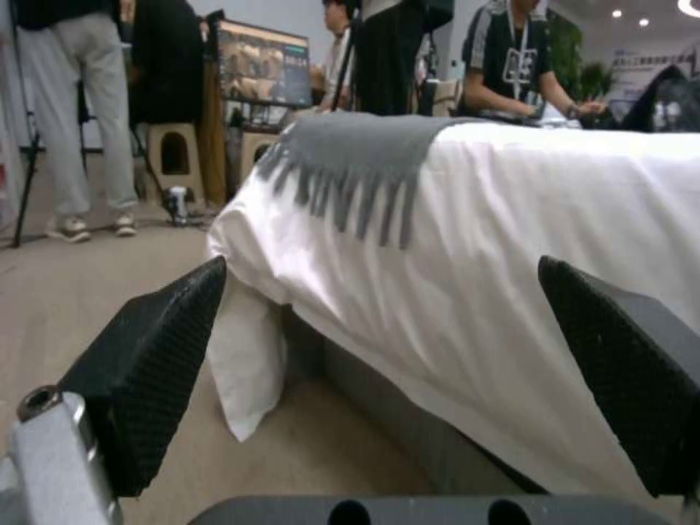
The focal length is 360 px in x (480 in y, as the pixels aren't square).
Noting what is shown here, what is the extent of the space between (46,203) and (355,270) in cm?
223.7

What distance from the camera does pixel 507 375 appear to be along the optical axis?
44.0 centimetres

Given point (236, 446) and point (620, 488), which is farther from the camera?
point (236, 446)

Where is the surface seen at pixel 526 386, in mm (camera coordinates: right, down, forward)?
(204, 110, 423)

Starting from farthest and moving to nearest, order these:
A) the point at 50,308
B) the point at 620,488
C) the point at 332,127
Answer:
the point at 50,308
the point at 332,127
the point at 620,488

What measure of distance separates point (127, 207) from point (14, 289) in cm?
63.2

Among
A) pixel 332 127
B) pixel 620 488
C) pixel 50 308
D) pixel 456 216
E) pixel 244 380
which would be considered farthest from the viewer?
pixel 50 308

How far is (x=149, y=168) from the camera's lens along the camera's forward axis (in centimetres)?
209.7

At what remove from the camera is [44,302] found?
48.13 inches

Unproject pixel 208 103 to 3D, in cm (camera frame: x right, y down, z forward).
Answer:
(-94.2, -76.9, 228.5)

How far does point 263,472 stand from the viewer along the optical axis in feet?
2.474

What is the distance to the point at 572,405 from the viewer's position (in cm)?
38.8

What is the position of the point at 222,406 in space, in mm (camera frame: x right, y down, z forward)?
(-310, 253, 836)

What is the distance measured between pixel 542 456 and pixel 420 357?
17.6cm

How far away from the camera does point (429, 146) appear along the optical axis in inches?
19.71

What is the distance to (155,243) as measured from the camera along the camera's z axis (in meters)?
1.752

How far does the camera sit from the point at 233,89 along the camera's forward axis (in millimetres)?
1952

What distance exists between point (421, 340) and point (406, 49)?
0.911m

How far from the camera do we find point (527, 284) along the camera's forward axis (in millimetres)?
411

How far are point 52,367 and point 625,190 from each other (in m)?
1.277

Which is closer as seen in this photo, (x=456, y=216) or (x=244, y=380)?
(x=456, y=216)

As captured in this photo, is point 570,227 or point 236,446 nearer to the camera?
point 570,227

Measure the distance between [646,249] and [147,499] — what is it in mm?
833
